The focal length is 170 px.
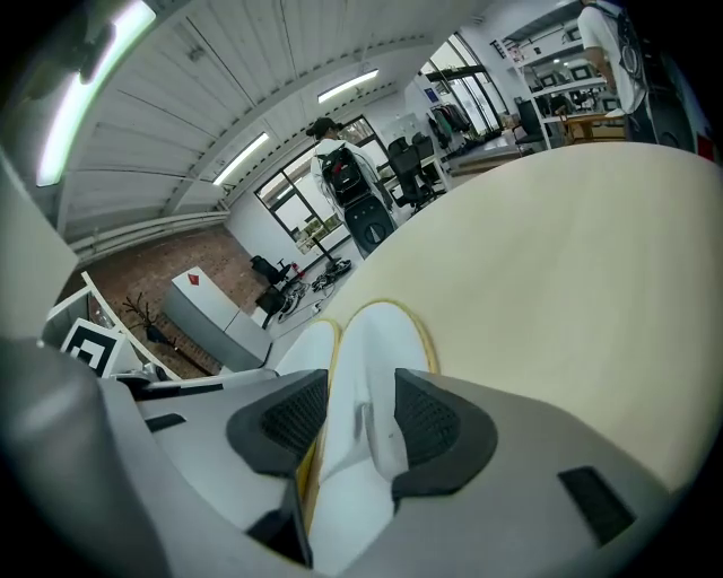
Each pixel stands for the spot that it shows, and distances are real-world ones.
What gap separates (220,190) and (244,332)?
3285mm

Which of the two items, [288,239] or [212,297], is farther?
[288,239]

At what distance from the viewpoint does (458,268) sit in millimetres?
200

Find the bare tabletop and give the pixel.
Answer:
(565,261)

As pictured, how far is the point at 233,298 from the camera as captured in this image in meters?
2.820

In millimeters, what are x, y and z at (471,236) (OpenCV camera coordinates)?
(173, -73, 228)

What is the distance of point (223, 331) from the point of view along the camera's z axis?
1673mm

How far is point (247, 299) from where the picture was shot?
3.174 m

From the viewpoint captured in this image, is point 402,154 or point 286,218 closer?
point 402,154

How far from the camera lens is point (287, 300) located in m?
3.043

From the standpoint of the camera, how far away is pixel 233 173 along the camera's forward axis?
2.766 m

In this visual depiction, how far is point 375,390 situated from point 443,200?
47.1 centimetres

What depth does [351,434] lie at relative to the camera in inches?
4.80

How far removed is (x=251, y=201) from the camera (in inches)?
144.89

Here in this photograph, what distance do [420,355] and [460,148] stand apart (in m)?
5.704

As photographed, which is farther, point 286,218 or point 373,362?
point 286,218

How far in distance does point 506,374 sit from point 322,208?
476.6 cm

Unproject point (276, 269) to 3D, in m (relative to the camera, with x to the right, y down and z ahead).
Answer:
(-2.047, -0.376, 4.065)
